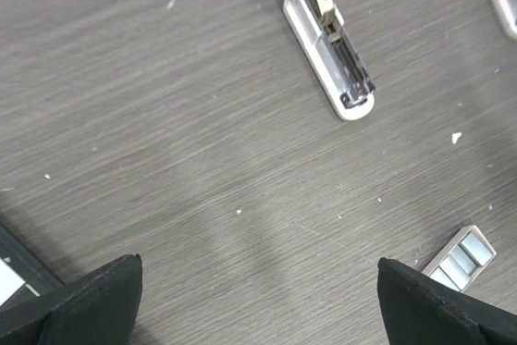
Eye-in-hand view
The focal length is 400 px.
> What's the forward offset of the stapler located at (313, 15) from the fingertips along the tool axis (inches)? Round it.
8 in.
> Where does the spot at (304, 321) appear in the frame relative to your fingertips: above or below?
Below.
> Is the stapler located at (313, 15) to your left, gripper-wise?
No
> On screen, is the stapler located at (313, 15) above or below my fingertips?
Above.
